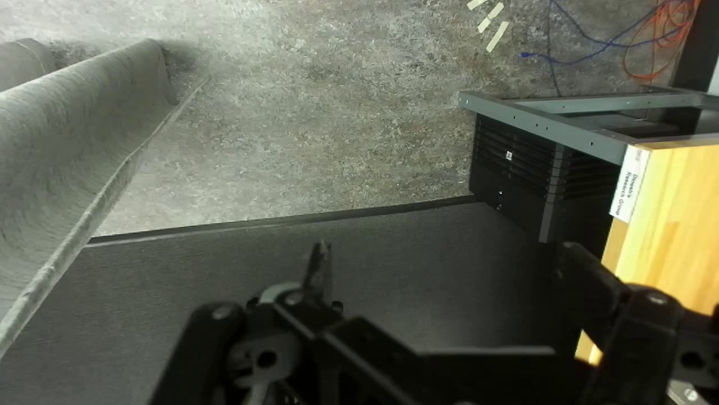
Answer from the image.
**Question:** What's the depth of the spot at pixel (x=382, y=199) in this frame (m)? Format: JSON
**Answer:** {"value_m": 1.60}

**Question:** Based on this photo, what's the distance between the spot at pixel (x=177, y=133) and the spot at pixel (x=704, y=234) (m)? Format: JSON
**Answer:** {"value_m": 1.42}

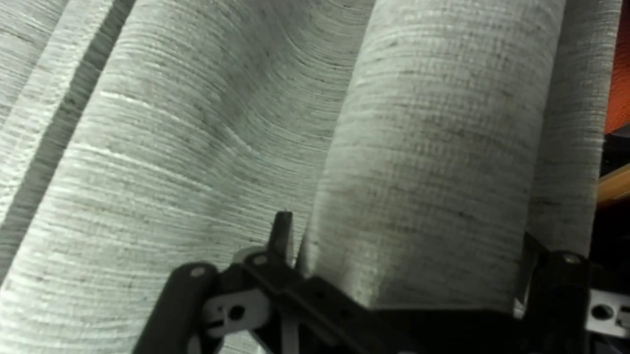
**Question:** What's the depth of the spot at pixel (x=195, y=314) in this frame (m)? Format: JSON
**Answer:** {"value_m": 0.09}

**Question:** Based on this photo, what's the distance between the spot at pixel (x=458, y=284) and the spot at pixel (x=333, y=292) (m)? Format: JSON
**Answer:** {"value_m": 0.04}

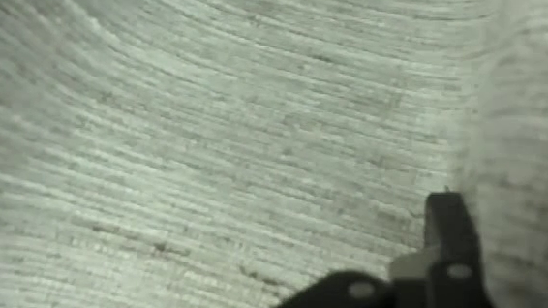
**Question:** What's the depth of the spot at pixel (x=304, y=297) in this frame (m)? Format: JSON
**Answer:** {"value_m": 0.12}

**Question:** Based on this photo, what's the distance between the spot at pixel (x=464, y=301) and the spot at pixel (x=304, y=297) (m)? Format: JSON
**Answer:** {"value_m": 0.03}

